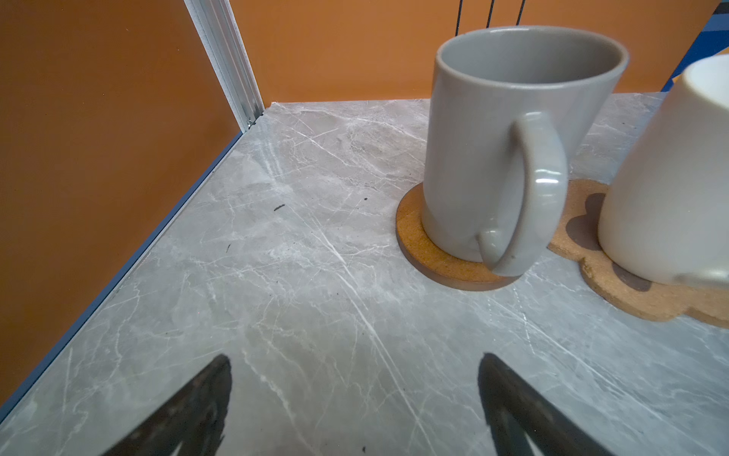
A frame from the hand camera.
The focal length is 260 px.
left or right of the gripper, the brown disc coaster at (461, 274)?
right
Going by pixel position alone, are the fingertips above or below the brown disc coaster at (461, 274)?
below
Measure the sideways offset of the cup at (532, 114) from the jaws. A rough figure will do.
7 cm right
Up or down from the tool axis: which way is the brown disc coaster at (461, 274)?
down
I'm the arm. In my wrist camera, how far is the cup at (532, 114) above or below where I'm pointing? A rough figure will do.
8 cm up
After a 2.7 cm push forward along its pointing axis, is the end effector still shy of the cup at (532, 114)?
yep
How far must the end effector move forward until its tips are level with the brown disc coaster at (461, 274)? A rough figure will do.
8 cm
